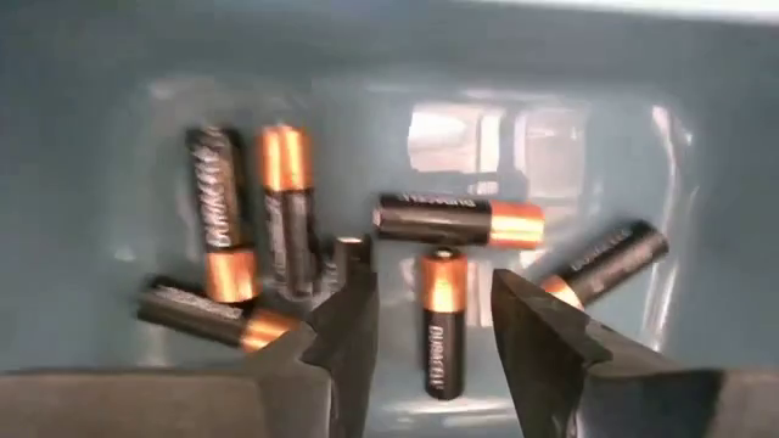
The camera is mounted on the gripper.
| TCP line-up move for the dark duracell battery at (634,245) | Right: 6.6 centimeters, then up: 0.6 centimeters |
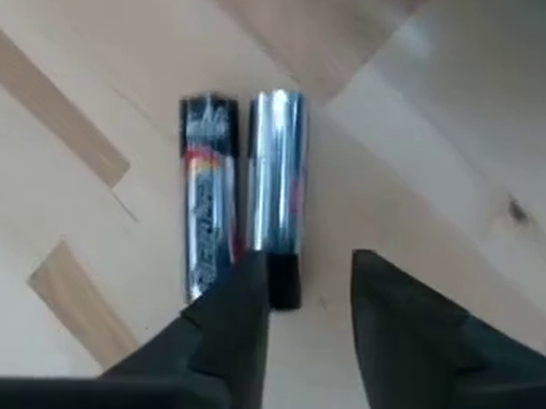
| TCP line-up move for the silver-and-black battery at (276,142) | Left: 0.5 centimeters, then up: 2.3 centimeters |
